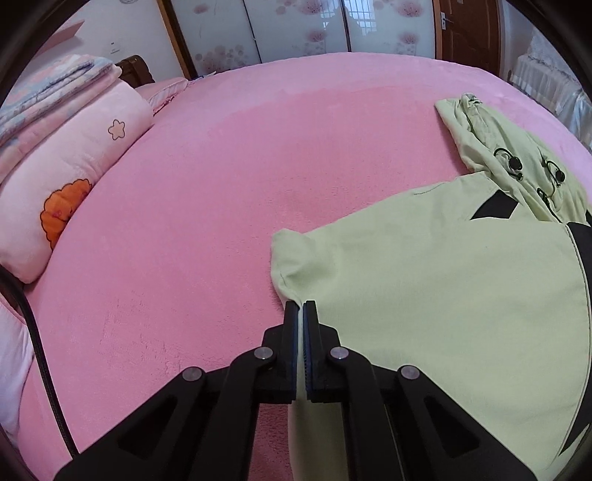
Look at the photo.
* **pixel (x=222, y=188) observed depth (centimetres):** 22.7
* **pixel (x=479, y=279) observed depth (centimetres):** 10.3
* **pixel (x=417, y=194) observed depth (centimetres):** 16.6
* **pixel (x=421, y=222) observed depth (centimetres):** 14.7
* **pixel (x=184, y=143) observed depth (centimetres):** 34.7
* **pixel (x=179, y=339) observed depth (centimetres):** 13.6
